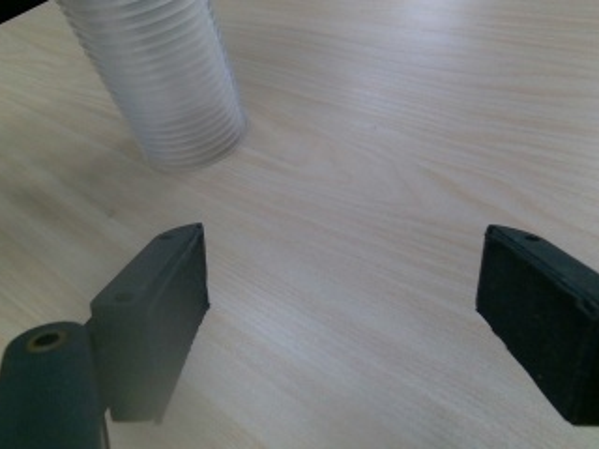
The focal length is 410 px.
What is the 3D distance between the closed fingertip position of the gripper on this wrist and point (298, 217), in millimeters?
98

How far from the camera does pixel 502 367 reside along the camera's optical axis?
0.478ft

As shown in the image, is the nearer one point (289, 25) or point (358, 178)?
point (358, 178)

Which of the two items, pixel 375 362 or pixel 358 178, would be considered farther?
pixel 358 178

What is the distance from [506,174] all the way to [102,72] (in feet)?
0.708

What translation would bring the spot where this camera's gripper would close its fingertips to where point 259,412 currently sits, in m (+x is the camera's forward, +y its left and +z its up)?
(0.039, 0.026, -0.063)

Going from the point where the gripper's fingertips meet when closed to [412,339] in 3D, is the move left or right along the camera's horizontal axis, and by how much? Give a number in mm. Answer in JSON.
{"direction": "right", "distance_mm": 34}

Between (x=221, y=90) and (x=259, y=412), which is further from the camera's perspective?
(x=221, y=90)

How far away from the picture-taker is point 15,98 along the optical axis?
1.165 ft

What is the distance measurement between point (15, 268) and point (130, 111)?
0.345 feet

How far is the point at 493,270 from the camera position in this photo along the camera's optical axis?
93 millimetres

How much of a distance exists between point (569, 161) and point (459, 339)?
0.385ft

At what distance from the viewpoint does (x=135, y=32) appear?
191 mm

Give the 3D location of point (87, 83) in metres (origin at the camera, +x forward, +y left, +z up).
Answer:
(0.349, 0.182, 0.121)

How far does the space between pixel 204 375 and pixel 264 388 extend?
26mm

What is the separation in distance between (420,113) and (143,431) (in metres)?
0.219

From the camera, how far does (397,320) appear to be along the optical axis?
164mm

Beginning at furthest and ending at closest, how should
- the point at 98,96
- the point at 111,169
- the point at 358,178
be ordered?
1. the point at 98,96
2. the point at 111,169
3. the point at 358,178

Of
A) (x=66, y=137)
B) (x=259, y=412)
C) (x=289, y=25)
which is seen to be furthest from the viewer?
(x=289, y=25)

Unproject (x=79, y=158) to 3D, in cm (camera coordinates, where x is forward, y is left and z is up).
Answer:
(27.8, 15.0, 4.5)

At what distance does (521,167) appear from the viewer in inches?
8.07

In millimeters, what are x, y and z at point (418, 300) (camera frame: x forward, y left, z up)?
(168, -50, -32)

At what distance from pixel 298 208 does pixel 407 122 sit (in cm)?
8.9

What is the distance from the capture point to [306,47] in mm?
325

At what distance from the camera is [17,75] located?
0.386 m

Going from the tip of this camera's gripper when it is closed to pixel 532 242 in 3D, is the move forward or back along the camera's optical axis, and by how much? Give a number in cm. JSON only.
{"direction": "back", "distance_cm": 2.6}

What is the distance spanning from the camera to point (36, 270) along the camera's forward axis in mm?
218
